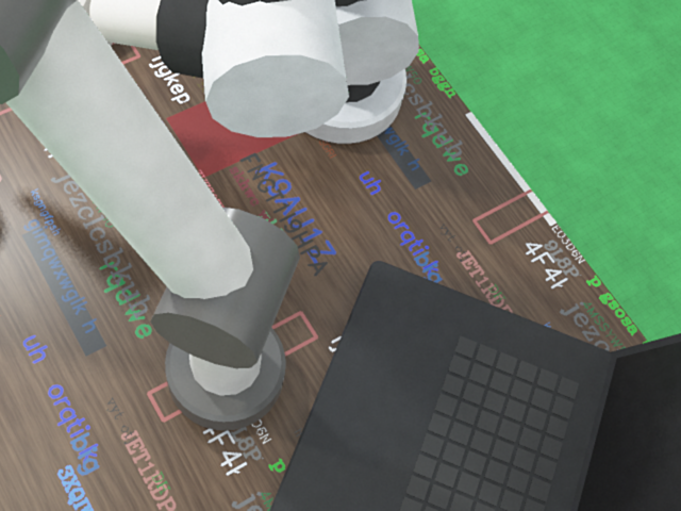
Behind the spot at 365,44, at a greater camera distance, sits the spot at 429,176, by 0.12m.
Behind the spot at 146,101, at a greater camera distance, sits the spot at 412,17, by 0.30m.
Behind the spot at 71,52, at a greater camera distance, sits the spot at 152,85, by 0.49m.
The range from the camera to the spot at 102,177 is 0.49m.
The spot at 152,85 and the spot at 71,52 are 0.50m apart.
